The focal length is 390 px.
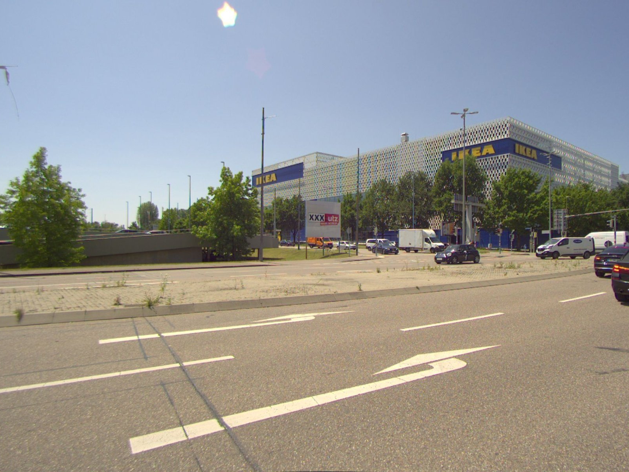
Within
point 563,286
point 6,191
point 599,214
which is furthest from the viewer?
point 599,214

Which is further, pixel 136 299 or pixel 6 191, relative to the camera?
pixel 6 191

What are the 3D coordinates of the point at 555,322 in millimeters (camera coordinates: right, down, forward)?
(4460, 1535, 7020)

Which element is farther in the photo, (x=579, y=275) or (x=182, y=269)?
(x=182, y=269)

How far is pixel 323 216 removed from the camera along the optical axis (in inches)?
1856

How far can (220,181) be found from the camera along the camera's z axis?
33870 mm

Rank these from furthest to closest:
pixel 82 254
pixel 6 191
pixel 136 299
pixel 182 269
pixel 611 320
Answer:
pixel 82 254
pixel 6 191
pixel 182 269
pixel 136 299
pixel 611 320

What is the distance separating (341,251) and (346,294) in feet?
118

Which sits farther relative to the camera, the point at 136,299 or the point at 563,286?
the point at 563,286

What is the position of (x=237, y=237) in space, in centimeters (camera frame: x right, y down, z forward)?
(-669, 16, 3391)

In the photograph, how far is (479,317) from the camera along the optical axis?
755 centimetres

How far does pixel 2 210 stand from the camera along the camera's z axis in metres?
25.1

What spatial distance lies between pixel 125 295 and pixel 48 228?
793 inches

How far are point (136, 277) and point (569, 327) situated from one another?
17.7m

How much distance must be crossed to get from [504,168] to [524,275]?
66081mm

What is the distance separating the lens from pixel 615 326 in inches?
261

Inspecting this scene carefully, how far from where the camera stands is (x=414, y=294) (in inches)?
428

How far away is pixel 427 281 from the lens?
40.5 ft

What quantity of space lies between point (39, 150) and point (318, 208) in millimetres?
27813

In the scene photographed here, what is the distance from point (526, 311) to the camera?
8104mm

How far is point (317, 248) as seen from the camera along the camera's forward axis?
59.8 meters

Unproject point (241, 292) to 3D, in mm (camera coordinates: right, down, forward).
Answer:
(-1895, 1424, 10197)

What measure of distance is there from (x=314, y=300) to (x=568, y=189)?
78.8 metres
